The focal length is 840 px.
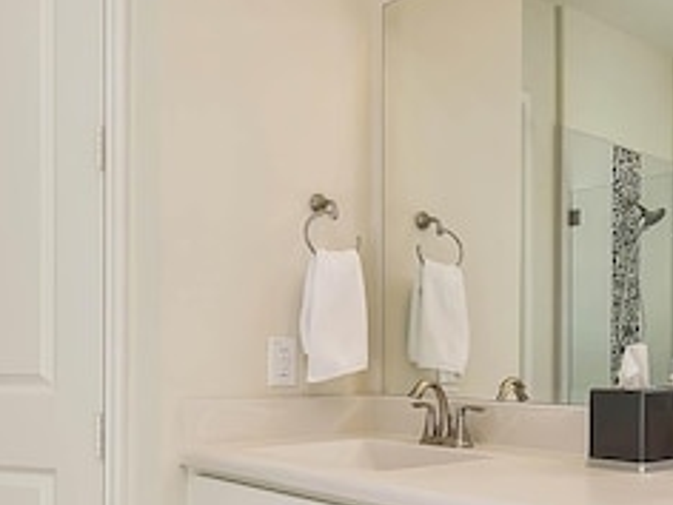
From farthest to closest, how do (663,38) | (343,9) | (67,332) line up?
(343,9) → (67,332) → (663,38)

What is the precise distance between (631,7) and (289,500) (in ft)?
3.93

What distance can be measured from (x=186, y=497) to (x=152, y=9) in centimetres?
106

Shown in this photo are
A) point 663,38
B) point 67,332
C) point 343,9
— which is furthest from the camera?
point 343,9

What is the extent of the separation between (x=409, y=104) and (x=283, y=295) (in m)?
0.62

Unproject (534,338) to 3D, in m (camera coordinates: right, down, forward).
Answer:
(0.46, 0.20, 1.87)

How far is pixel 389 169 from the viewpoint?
2.31m

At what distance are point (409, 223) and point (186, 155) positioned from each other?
0.60 m

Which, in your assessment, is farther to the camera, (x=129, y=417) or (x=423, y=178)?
(x=423, y=178)

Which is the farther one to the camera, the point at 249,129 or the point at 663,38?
the point at 249,129

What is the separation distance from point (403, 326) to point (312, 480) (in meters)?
0.84

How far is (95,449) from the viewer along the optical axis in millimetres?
1894

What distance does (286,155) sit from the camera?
7.04ft

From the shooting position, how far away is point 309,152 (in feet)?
7.22

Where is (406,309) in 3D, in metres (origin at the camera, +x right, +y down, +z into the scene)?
(0.19, 0.16, 2.21)

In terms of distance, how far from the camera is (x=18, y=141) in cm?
208

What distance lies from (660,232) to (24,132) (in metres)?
1.43

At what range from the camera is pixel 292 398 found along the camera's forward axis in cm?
208

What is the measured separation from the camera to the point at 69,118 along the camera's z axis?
6.66 feet

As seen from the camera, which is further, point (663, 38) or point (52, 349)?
point (52, 349)

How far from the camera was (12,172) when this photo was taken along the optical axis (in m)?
2.07

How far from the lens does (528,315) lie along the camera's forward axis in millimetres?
1893

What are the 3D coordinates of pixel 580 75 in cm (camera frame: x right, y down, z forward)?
(54, -38, 184)
